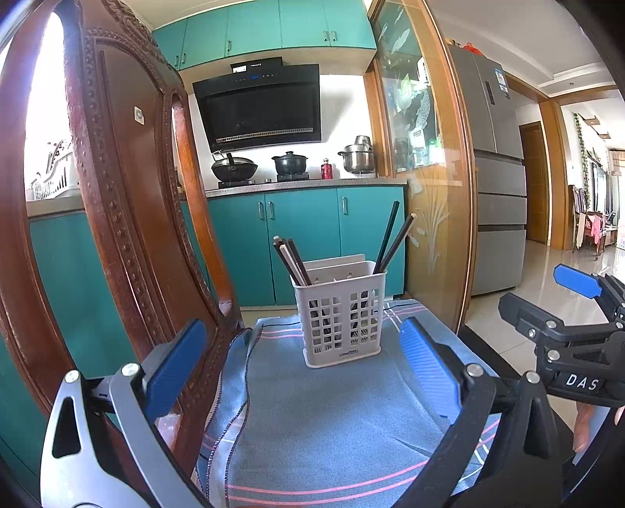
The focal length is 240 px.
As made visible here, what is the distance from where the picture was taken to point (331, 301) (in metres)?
0.344

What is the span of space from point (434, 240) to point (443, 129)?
55.0 centimetres

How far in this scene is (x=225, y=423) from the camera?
9.54 inches

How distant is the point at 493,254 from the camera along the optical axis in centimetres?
122.6

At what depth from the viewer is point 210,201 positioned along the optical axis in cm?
133.7

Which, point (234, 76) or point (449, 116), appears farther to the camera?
point (234, 76)

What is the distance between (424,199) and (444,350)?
127.5cm

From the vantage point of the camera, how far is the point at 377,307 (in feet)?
1.183

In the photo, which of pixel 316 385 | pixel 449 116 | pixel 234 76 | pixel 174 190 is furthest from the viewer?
pixel 234 76

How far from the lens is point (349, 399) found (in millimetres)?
287

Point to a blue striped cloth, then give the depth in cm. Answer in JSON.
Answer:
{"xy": [332, 422], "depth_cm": 25.0}

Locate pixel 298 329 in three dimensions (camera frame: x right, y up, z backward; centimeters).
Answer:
(-0.8, -15.6, -46.9)

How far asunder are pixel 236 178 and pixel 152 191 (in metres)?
1.321

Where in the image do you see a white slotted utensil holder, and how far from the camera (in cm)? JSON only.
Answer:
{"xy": [341, 315], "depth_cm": 35.3}

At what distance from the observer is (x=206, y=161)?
1738 millimetres

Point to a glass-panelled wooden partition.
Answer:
(434, 188)

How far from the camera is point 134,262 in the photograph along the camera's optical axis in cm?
18.5

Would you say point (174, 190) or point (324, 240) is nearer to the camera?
point (174, 190)

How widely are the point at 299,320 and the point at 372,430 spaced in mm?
294

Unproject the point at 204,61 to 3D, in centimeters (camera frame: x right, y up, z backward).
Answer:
(-69.0, 135.3, -119.7)
